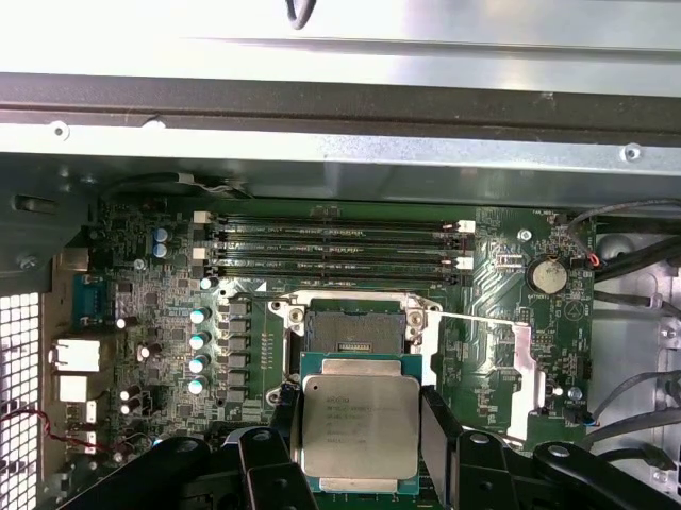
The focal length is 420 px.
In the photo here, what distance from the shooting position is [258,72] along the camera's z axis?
275 mm

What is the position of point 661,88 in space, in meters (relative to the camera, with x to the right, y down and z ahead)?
(0.216, -0.117, 0.279)

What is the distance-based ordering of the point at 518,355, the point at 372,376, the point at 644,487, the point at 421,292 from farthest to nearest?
the point at 421,292
the point at 518,355
the point at 372,376
the point at 644,487

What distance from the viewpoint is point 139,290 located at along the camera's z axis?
253 millimetres

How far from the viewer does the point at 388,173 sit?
0.560 feet

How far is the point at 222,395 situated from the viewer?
0.253 m

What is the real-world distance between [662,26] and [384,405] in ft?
1.002

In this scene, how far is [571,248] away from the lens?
0.828 feet

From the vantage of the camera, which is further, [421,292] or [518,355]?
[421,292]

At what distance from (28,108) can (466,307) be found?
0.224 m

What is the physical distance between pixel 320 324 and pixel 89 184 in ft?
0.461

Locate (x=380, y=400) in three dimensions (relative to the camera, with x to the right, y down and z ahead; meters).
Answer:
(0.015, 0.049, 0.152)

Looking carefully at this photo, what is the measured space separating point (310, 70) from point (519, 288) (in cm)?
19.3

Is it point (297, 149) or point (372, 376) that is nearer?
point (297, 149)

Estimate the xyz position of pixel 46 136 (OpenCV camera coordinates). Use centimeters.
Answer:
(-7.1, -3.1, 10.1)

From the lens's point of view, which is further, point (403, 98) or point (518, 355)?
point (518, 355)

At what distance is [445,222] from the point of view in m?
0.248

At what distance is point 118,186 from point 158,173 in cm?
2.3

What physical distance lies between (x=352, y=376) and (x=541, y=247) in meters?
0.161

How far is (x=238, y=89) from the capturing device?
0.100 m

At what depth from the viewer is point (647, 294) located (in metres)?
0.270

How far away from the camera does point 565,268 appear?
251 millimetres

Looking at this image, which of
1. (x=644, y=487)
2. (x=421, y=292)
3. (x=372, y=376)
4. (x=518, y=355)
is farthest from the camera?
(x=421, y=292)
